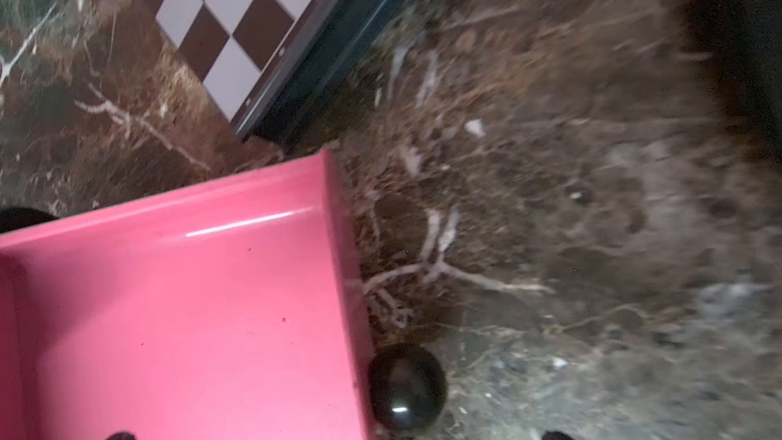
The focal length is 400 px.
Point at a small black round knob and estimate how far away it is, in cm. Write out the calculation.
Pixel: (408, 375)
Opposite edges: (370, 391), (446, 382)
Size in pixels = √((446 - 370)² + (391 - 382)²) = 77 px
True size ≈ 2.7 cm
Depth = focal length · true size / size in pixels = 400 · 2.7 / 77 = 14.0 cm
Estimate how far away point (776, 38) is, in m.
0.112
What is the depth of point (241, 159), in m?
0.240
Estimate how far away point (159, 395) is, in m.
0.187
